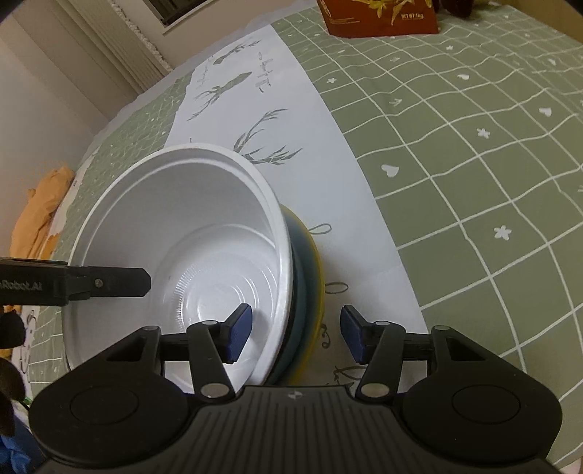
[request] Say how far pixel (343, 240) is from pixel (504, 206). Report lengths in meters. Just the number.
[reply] 0.127
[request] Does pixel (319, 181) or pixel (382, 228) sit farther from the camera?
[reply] pixel (319, 181)
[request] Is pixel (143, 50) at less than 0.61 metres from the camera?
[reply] No
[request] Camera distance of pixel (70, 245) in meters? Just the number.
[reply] 0.503
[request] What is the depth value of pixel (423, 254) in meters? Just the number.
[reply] 0.168
